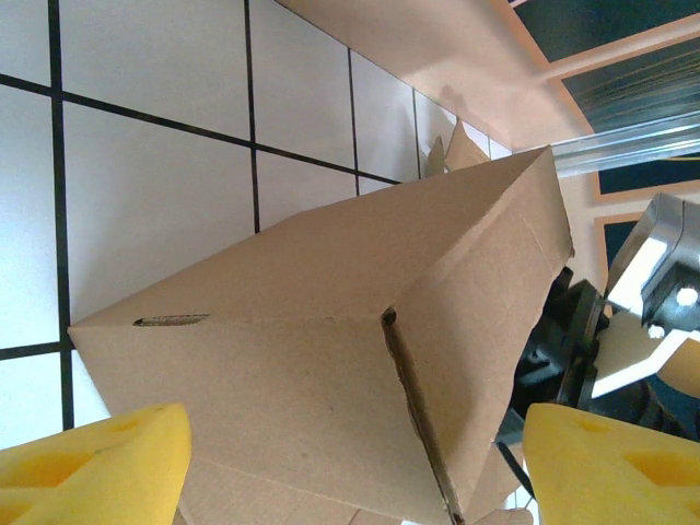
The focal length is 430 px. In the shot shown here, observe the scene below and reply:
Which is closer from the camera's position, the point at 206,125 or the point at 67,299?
the point at 67,299

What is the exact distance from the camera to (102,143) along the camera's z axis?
18.4 centimetres

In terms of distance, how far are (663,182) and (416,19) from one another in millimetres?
461

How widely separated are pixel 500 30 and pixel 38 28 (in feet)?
0.964

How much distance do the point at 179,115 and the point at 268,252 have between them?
8.7 cm

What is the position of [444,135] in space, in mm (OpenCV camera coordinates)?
(103, -138, 458)

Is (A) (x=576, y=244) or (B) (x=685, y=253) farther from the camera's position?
(A) (x=576, y=244)

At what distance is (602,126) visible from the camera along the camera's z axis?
21.77 inches

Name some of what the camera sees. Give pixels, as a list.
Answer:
- raised box wall (328, 383)

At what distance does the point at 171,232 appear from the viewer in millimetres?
207

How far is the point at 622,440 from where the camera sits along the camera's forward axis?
0.072 m

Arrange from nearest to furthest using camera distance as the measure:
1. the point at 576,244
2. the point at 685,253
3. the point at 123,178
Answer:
1. the point at 685,253
2. the point at 123,178
3. the point at 576,244

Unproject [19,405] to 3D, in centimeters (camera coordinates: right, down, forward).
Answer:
(-11.9, 5.1, 15.5)

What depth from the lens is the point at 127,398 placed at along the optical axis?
0.163 m

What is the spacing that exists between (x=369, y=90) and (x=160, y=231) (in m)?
0.220

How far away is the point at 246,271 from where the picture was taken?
166mm

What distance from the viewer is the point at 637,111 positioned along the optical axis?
1.666 feet

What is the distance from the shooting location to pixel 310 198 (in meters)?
0.286
